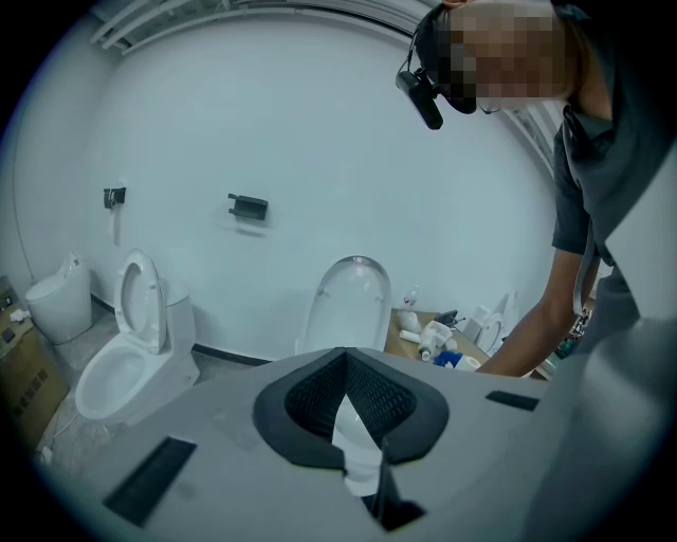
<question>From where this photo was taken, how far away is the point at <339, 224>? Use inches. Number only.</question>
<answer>30.9</answer>
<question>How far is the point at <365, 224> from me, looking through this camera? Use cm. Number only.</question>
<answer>80.3</answer>
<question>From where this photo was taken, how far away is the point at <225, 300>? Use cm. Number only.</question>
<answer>80.1</answer>
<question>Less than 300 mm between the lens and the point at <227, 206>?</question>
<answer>No.</answer>
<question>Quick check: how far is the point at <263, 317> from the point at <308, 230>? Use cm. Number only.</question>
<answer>56.4</answer>
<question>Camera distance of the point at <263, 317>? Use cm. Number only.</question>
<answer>86.5</answer>
